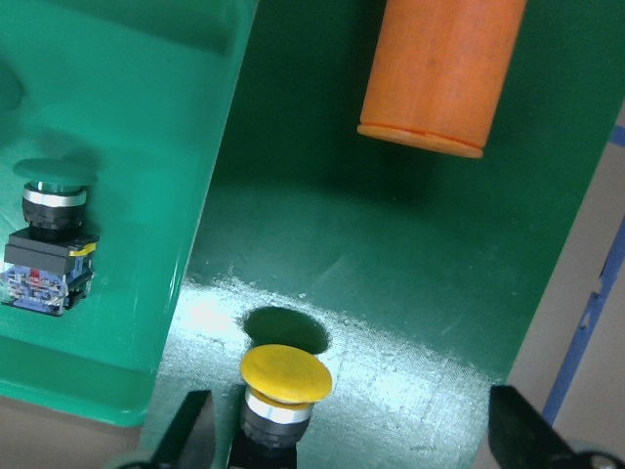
Viewing this photo upside down, on which side of the orange cylinder near [443, 53] does the yellow button near [289, 375] appear: left or right? Answer in JSON.
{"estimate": "right"}
After mirroring the image horizontally, which of the two has the smaller x coordinate, the orange cylinder near [443, 53] or the yellow button near [289, 375]? Answer in JSON.
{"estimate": "the orange cylinder"}
If you cropped rows off the top of the photo one at a time, which of the yellow button near [289, 375] or the orange cylinder near [443, 53] would disappear first? Answer in JSON.
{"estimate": "the orange cylinder"}
